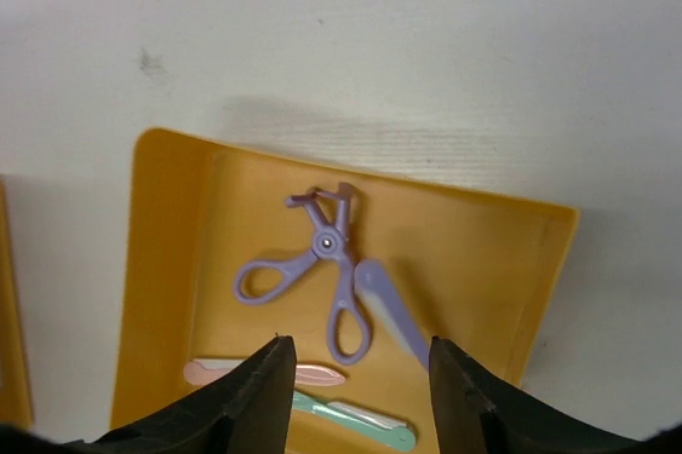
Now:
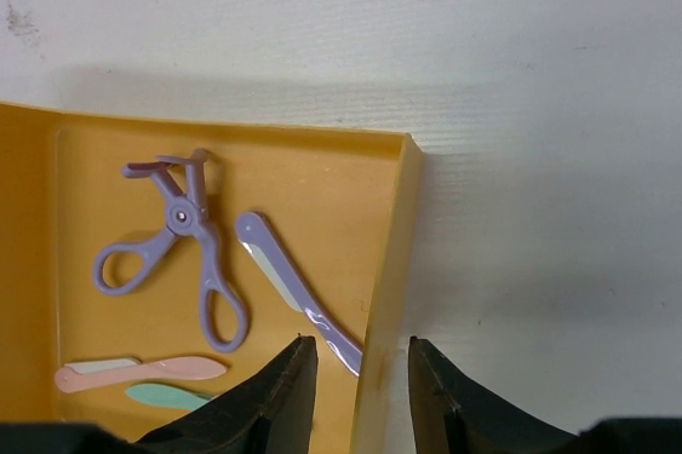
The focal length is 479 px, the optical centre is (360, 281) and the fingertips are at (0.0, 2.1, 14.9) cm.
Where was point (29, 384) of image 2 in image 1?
[159, 375]
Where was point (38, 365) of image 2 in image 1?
[169, 359]
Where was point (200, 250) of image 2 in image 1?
[338, 273]
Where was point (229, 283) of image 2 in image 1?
[358, 305]
